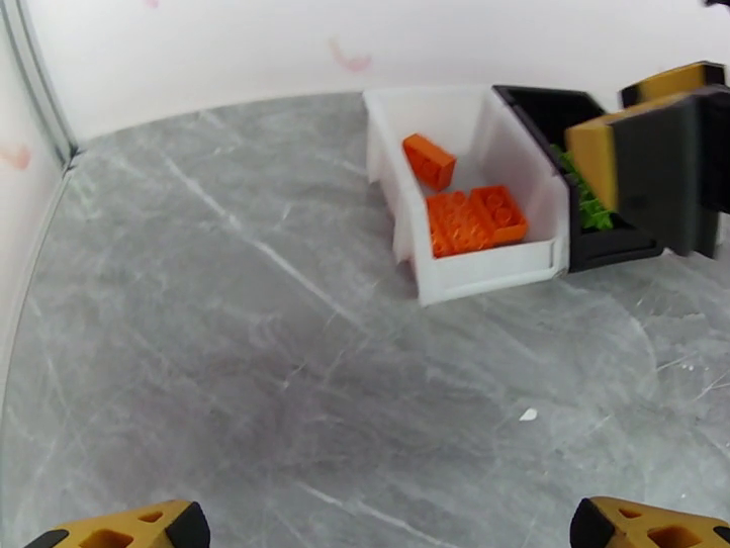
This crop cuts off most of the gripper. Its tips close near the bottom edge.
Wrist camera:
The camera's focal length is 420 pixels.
In the wrist view, how should the gripper be shifted to sit in line with the orange box at <434, 165> in cm? Round it. right 3 centimeters / up 4 centimeters
Compute the distance along the gripper's forward axis from the finger tips to the orange box at <434, 165>. Use cm. Round it. 31 centimeters
